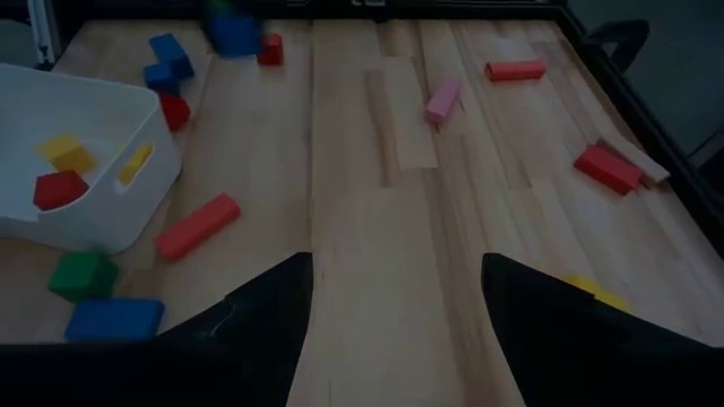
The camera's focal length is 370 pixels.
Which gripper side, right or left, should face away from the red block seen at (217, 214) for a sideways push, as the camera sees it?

right

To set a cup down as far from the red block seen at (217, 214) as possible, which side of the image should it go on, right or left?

right

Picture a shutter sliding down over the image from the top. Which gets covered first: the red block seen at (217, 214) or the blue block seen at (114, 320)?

the red block

